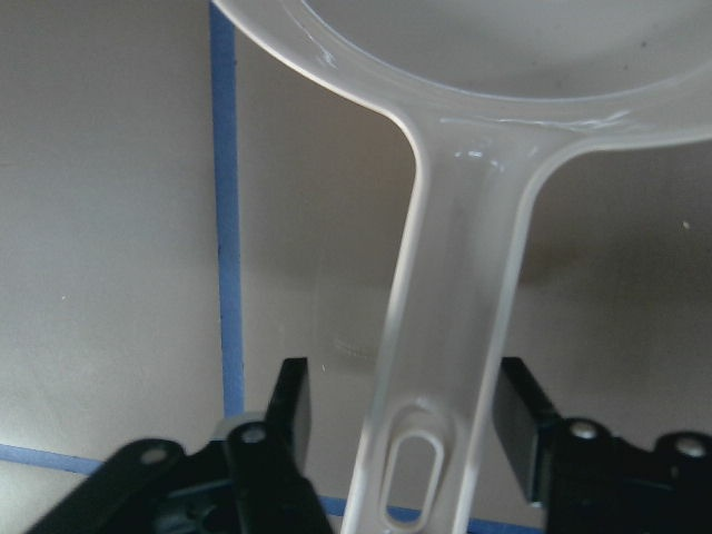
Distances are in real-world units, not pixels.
Determine the distance from the spot at pixel <191, 235> to the spot at pixel <136, 225>. -> 2.5 cm
Determine the distance from the spot at pixel <478, 446> to the spot at pixel <318, 167>. -> 11.8 cm
Determine the distance from the spot at pixel <13, 231> to the spot at pixel <557, 245>. -> 23.3 cm
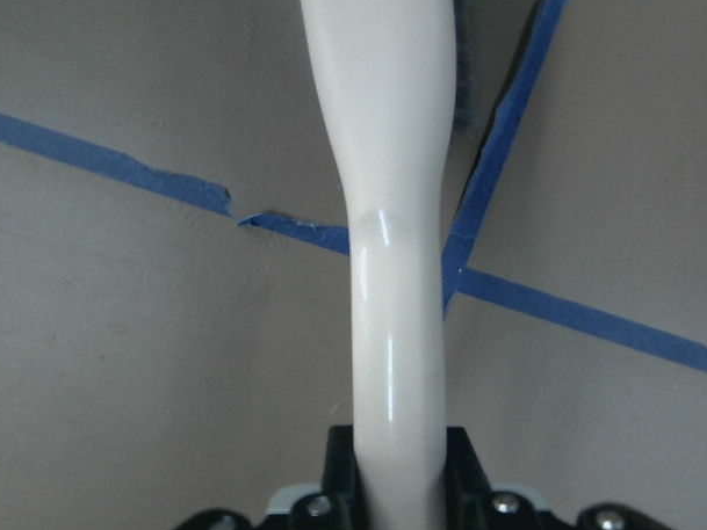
Determine the distance from the spot at pixel <666, 30> to the spot at pixel <283, 260>. -> 15.2 cm
Determine the distance from the spot at pixel <577, 209> to the spot at pixel <540, 20>. -> 6.5 cm
Determine the distance from the spot at pixel <519, 391> to the spot at pixel <648, 393>. -> 4.9 cm
